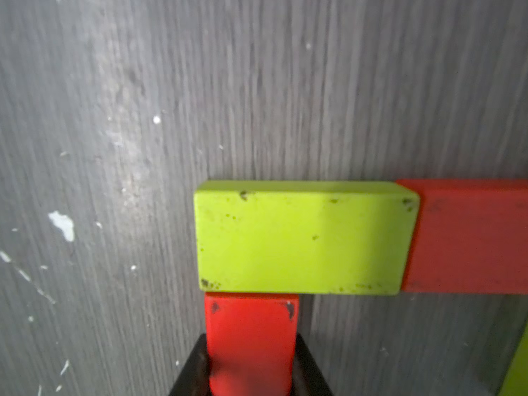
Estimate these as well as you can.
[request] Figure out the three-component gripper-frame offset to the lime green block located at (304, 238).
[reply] 0.013 meters to the right, then 0.053 meters up, then 0.009 meters back
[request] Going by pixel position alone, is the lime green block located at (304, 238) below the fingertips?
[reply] no
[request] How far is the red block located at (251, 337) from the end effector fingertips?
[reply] 0.026 meters
